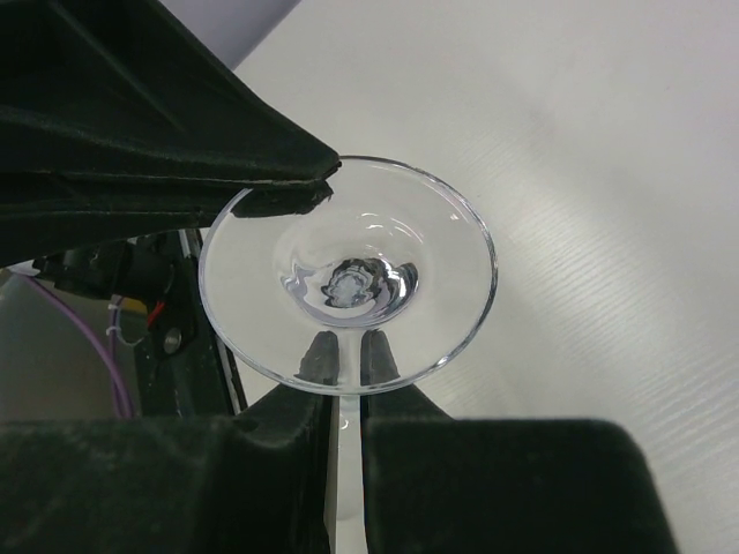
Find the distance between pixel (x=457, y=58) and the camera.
around 421 millimetres

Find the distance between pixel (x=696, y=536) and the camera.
around 246 millimetres

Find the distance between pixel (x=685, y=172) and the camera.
around 296 millimetres

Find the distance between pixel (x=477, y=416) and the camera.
around 325 millimetres

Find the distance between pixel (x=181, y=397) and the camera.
around 490 millimetres

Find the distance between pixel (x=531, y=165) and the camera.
around 354 millimetres

